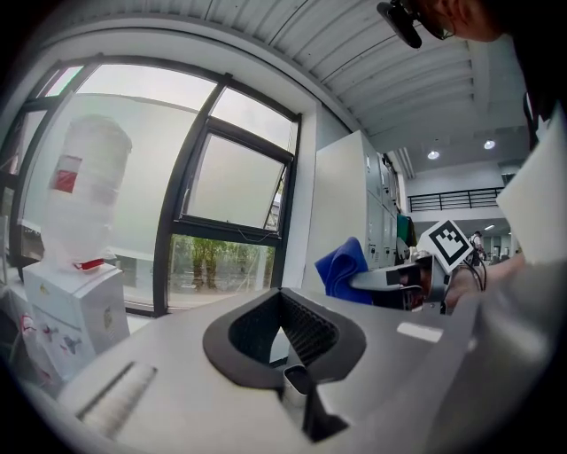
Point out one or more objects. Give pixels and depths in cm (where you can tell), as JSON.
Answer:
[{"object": "cloth", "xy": [345, 266], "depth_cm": 18.0}, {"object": "opened sash", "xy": [235, 182], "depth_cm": 106.6}, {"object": "wrapped bottle", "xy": [81, 191]}]

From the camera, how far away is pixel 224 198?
1.02 m

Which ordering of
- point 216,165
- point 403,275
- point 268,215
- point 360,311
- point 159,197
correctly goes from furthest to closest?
point 268,215 > point 216,165 > point 159,197 > point 403,275 > point 360,311

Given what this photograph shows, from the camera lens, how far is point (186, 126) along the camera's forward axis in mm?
715

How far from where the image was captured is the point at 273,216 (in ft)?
4.13

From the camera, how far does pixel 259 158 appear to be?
1.18 m

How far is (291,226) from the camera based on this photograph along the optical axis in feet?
3.87

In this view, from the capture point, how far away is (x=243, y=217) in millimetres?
1123

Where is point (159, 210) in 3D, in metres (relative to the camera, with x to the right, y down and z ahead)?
(-0.758, -0.100, 0.651)

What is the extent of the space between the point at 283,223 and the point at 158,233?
0.93 meters

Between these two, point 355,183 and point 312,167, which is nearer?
point 355,183

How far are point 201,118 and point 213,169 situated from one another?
0.41 metres

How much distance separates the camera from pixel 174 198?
2.249 feet

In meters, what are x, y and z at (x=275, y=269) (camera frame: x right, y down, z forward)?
(-0.055, 0.385, 1.181)

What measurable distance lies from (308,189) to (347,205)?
1.318 ft

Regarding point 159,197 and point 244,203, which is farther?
point 244,203

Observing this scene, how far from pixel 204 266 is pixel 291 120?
175.7 cm

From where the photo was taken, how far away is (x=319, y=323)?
65mm
